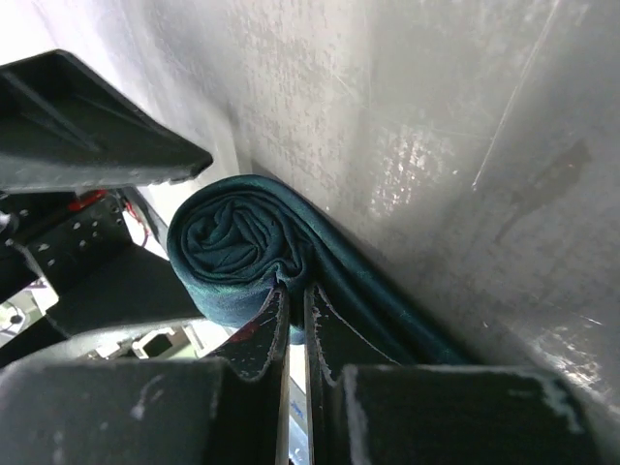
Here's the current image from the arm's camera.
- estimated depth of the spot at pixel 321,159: 11.0 cm
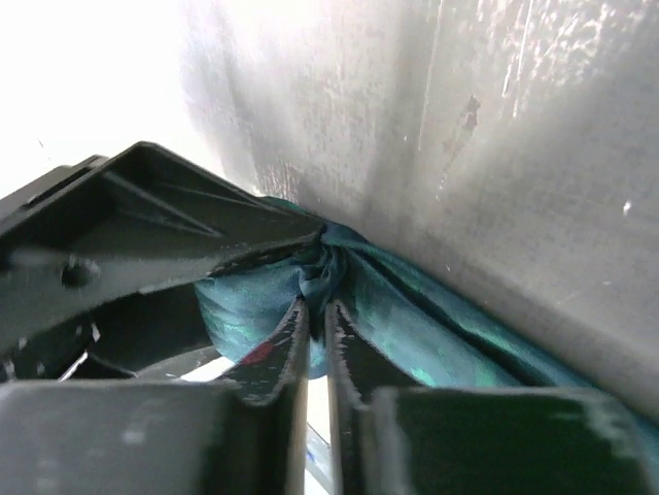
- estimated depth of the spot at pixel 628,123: 7.0 cm
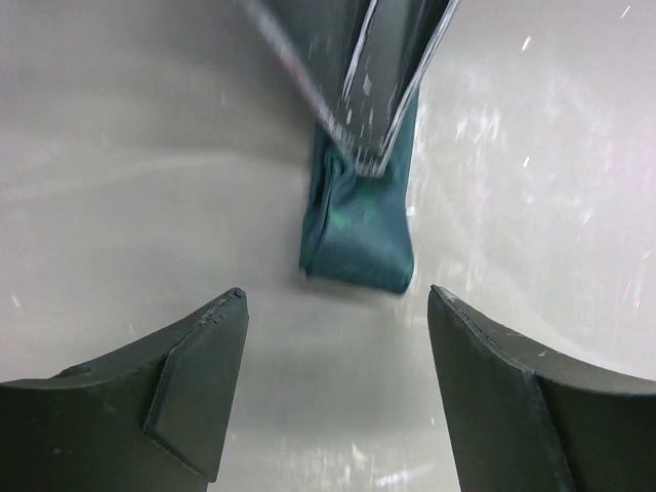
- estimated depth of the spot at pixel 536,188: 18.3 cm
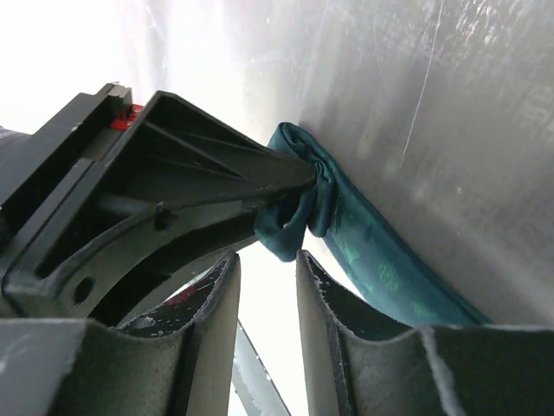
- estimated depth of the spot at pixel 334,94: 15.4 cm
